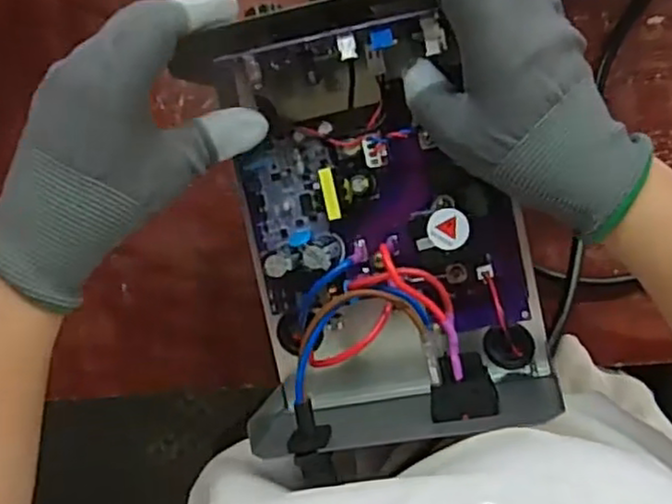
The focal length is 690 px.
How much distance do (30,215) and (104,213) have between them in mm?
30

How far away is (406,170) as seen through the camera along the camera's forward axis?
359 mm

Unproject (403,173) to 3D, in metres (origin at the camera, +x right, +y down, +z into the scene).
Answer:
(0.036, -0.042, 0.359)

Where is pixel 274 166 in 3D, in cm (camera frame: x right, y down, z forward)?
(-3.2, -4.7, 37.3)

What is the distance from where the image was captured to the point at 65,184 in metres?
0.299

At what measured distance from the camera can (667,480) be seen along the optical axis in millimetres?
253

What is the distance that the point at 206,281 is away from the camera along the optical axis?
0.535 metres

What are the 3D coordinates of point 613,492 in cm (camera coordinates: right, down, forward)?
(9.8, 8.4, 24.4)

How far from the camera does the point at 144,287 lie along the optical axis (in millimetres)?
539

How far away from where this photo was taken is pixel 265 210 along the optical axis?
0.379 meters

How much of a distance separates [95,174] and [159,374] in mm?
295

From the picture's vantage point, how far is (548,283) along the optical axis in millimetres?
474

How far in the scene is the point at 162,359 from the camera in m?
0.555

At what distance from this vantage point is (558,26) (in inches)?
11.74
